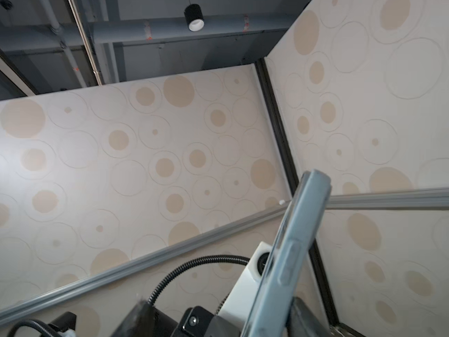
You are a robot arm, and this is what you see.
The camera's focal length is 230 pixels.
How far forward until the jaws are level with the pale blue-grey phone case at (x=287, y=267) in cm? Answer in JSON.
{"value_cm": 0.6}
aim check on the pale blue-grey phone case at (x=287, y=267), tolerance 2 cm
Answer in JSON.
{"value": false}
